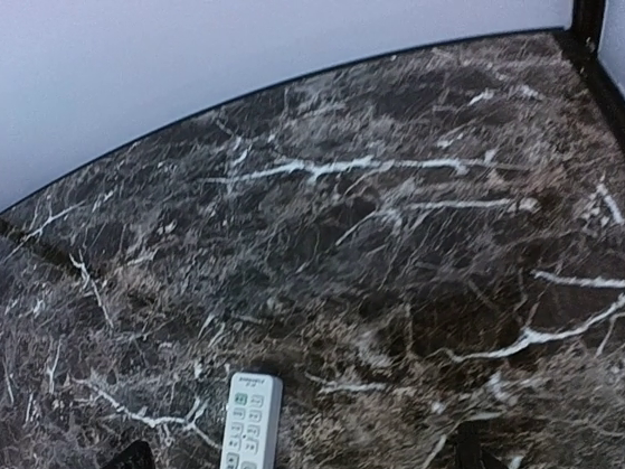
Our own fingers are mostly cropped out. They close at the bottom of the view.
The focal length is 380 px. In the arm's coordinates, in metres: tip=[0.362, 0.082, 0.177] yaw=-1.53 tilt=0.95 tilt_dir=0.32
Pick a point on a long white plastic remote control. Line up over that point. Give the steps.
Long white plastic remote control: pixel (255, 396)
Going straight down, the gripper lands at: (389, 448)
Error right in the image: about -0.091 m
Error up in the image: about 0.039 m
Image right, in the arm's axes = (cos(yaw), sin(yaw)) = (cos(-1.53), sin(-1.53)) = (0.041, -0.999)
Image up, in the arm's axes = (-sin(yaw), cos(yaw)) = (0.999, 0.041)
Move = error right * image right + error up * image up = -0.091 * (0.041, -0.999) + 0.039 * (0.999, 0.041) = (0.035, 0.093) m
Goal = tip + move = (0.362, 0.082) + (0.035, 0.093) = (0.397, 0.175) m
Distance to move = sqrt(0.035^2 + 0.093^2) = 0.099 m
Lined up to begin with (within 0.02 m)? 0.099 >= 0.02, so no
